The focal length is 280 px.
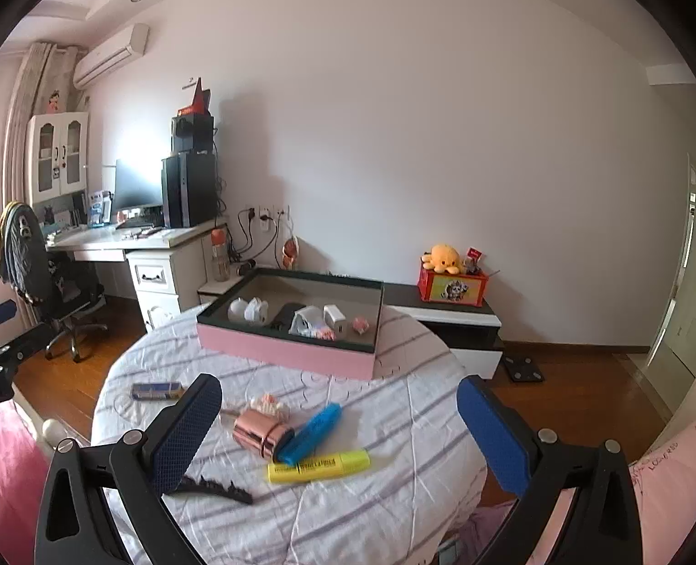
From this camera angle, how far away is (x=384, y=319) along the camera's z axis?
53.6 cm

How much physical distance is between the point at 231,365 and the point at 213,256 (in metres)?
1.074

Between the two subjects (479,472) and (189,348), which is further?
(189,348)

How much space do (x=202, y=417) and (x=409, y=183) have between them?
1.453 m

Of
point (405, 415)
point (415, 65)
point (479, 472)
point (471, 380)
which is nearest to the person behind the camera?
point (471, 380)

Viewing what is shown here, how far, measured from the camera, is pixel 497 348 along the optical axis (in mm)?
1224

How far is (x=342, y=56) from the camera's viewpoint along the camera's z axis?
114.1 cm

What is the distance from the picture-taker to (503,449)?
6.5 centimetres

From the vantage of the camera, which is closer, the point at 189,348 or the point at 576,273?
the point at 189,348

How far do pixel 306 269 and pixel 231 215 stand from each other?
54.5cm

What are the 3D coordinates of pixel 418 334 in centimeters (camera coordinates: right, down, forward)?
(12.8, 9.2, 49.3)

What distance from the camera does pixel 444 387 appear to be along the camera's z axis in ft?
1.198

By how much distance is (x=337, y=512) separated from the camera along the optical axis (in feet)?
0.630

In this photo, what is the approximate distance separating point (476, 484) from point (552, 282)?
172.2 centimetres

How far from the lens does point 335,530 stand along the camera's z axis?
0.173 metres

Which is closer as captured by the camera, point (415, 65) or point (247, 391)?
point (247, 391)

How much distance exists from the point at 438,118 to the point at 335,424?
1465 mm

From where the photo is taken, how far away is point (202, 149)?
1.191 m

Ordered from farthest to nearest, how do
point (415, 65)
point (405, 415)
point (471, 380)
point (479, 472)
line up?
point (415, 65), point (405, 415), point (479, 472), point (471, 380)

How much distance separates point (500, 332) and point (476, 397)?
1.817 metres

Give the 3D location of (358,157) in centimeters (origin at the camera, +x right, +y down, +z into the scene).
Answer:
(5.5, -64.2, 134.6)

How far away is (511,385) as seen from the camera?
1341 mm

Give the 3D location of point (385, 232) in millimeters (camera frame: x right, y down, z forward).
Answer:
(199, -265, 1474)
